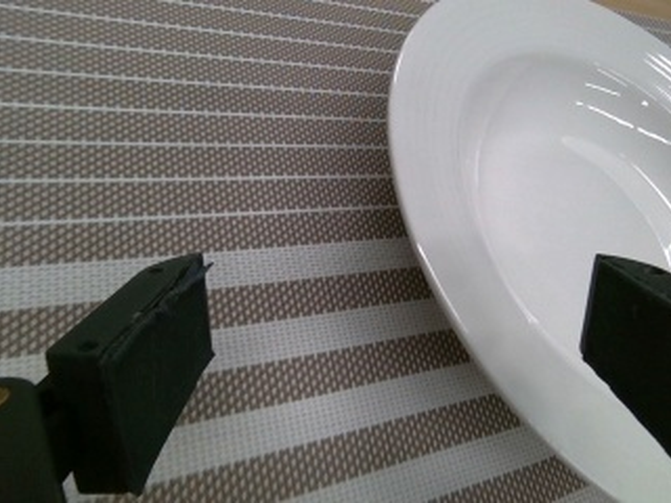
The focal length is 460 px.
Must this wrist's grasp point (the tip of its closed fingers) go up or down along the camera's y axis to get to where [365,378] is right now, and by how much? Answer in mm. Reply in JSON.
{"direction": "down", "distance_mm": 29}

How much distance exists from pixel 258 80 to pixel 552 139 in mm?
126

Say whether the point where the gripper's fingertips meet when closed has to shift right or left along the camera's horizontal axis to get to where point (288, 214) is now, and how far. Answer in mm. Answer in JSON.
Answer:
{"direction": "left", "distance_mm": 30}

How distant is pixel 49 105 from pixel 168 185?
0.041 m

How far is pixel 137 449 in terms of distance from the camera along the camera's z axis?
68 mm

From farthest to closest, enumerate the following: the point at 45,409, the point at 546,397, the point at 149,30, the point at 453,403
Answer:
the point at 149,30 → the point at 453,403 → the point at 546,397 → the point at 45,409

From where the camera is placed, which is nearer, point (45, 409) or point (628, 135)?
point (45, 409)

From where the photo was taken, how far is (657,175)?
0.204 meters

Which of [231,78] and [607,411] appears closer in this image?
[607,411]

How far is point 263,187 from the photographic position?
148 millimetres

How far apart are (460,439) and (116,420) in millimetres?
103

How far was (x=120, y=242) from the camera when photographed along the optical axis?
12.6cm

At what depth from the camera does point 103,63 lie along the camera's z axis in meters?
0.148

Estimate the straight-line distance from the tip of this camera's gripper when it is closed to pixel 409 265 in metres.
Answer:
0.042

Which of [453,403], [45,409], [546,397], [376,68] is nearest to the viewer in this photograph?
[45,409]

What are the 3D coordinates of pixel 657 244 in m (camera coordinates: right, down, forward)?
(0.142, -0.003, 0.193)

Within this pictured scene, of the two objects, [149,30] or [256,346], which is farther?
[149,30]

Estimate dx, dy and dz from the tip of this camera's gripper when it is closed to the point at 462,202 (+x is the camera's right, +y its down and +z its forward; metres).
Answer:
(0.022, -0.022, 0.019)

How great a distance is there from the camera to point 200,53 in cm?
16.2

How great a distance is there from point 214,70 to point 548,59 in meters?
0.135

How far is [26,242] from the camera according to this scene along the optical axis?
4.67 inches

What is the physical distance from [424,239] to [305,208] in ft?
0.163

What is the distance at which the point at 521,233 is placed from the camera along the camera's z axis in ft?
0.562

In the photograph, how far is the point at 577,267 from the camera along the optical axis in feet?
0.574

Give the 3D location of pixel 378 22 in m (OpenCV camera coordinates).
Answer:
(0.019, -0.103, 0.203)

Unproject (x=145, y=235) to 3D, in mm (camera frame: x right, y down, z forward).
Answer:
(-53, -4, 129)
